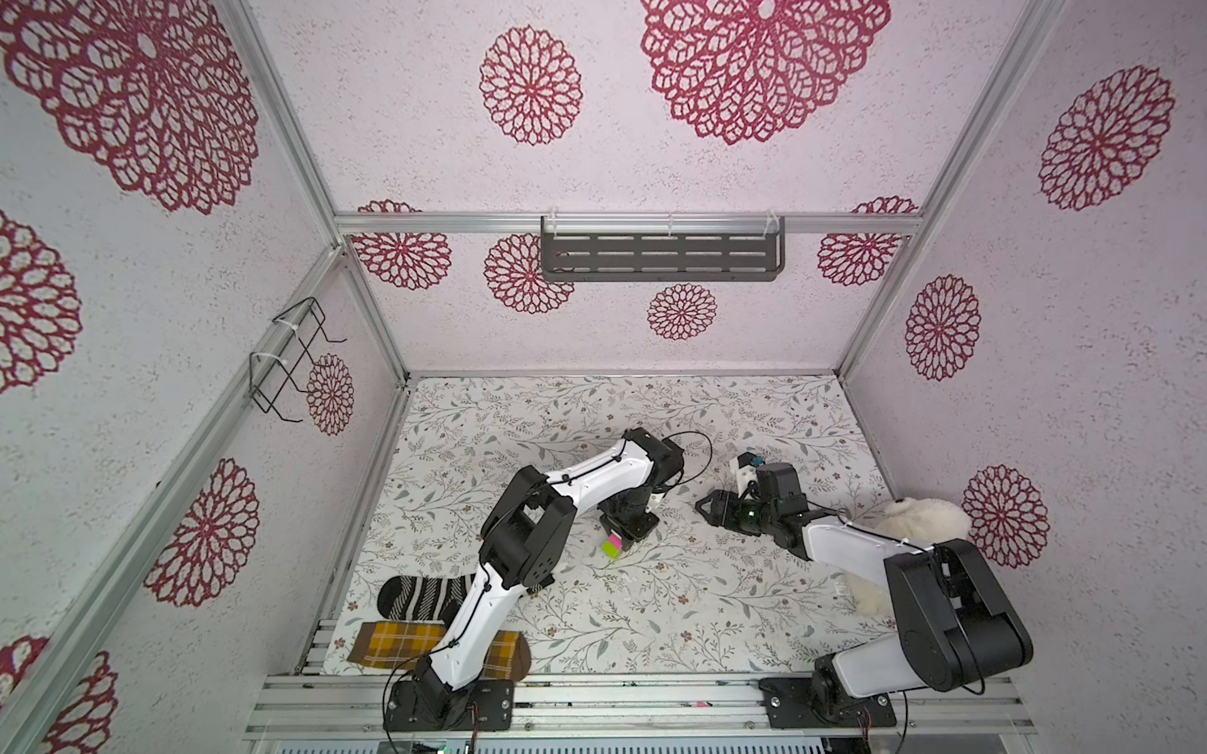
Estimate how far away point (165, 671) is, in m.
0.61
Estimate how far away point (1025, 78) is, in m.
0.74
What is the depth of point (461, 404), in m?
1.18
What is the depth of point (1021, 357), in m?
0.76
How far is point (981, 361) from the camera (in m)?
0.85
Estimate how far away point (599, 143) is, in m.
0.85
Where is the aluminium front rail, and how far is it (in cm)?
(341, 709), 76.7 cm
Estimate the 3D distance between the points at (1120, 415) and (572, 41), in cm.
94.5
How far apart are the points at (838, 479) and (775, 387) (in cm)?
28.6
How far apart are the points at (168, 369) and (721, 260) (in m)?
0.92
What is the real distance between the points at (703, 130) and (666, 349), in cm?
52.2
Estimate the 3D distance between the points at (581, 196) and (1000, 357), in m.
0.81
